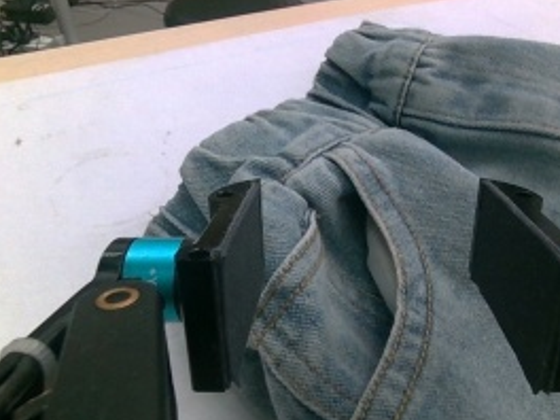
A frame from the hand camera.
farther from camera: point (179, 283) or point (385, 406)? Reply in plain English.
Point (385, 406) is the more distant one.
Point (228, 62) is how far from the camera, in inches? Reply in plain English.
About 12.2 inches from the camera.
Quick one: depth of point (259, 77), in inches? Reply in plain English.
The camera is 11.7 inches from point (259, 77).
